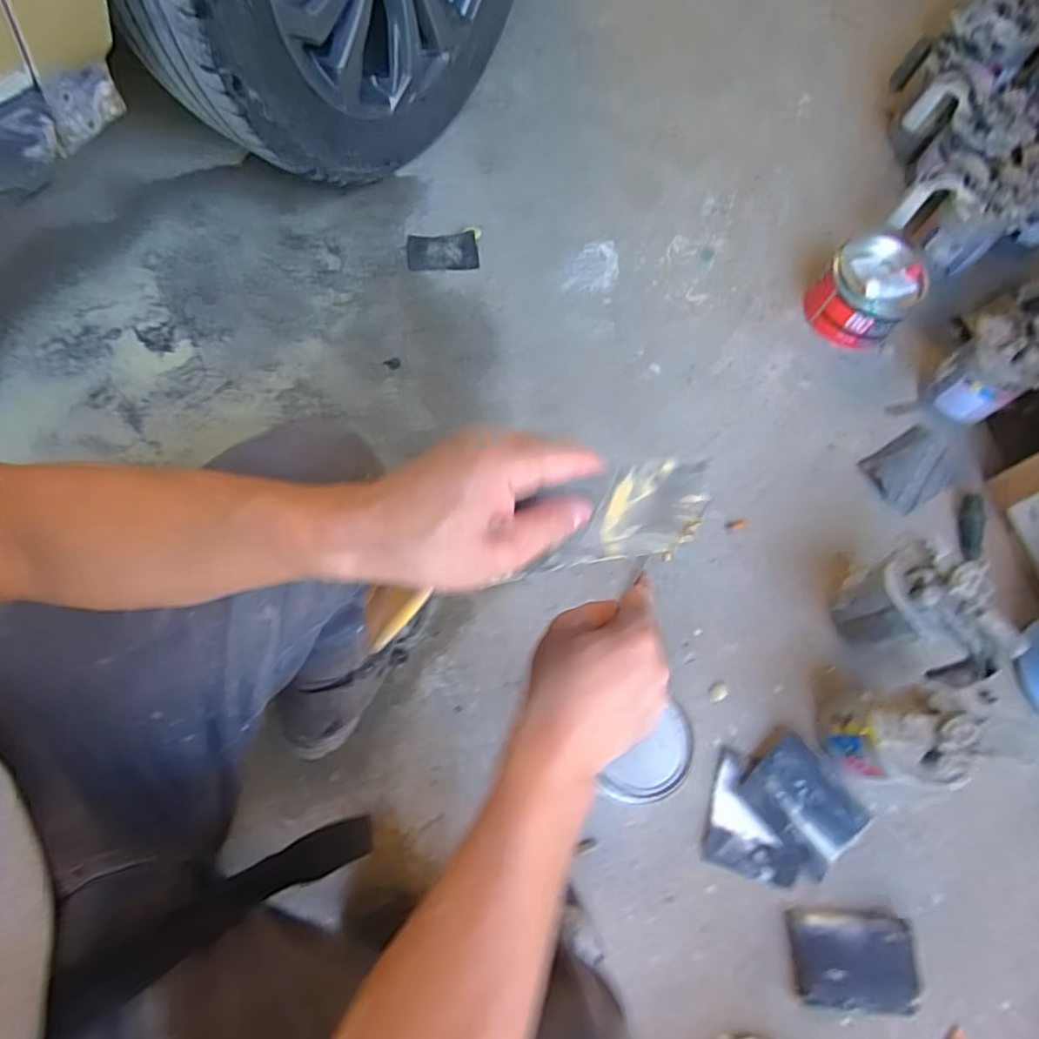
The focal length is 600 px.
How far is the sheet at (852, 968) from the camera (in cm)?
67.9
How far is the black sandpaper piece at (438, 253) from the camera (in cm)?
102.5
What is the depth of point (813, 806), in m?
0.740
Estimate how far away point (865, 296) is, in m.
0.925
